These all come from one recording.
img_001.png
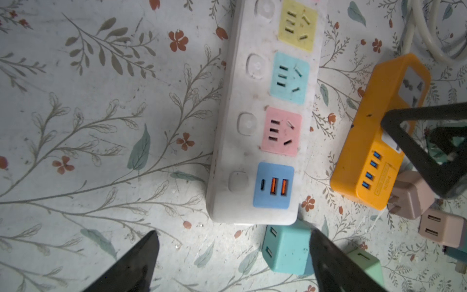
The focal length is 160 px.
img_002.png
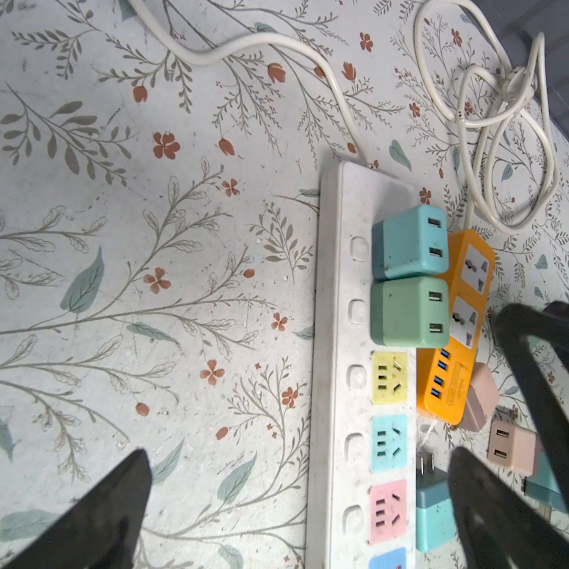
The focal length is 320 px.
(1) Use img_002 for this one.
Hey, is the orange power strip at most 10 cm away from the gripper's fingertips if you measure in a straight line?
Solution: No
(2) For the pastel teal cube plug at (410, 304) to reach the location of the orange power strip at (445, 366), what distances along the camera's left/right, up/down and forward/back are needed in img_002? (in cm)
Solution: Right: 5.4 cm / down: 5.2 cm / forward: 7.0 cm
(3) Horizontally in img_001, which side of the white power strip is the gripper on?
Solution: Left
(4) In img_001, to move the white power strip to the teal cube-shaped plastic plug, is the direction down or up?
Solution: Down
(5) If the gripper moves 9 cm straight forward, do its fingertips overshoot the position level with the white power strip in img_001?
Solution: Yes
